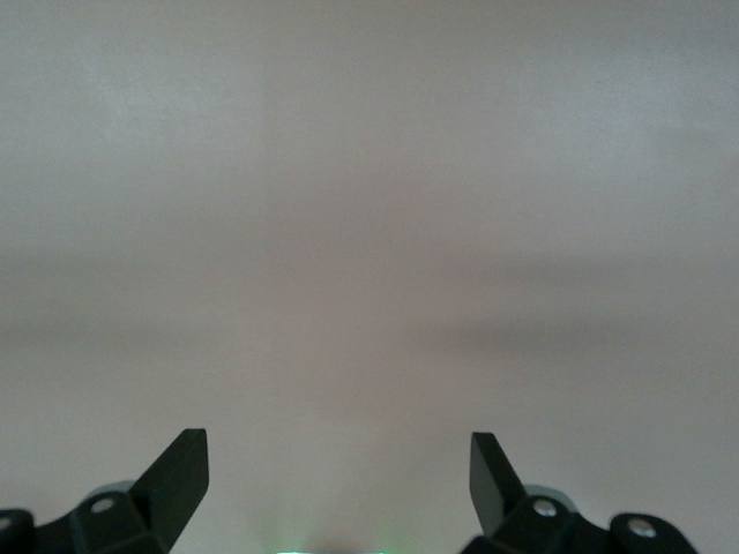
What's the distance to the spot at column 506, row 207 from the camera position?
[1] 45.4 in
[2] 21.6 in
2

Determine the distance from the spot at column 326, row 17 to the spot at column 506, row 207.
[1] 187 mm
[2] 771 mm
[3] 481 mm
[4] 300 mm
4

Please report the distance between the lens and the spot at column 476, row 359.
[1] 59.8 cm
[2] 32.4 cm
1

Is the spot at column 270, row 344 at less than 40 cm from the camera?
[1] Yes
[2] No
2

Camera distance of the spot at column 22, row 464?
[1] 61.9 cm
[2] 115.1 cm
1

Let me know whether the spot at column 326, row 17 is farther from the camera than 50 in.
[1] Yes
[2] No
2

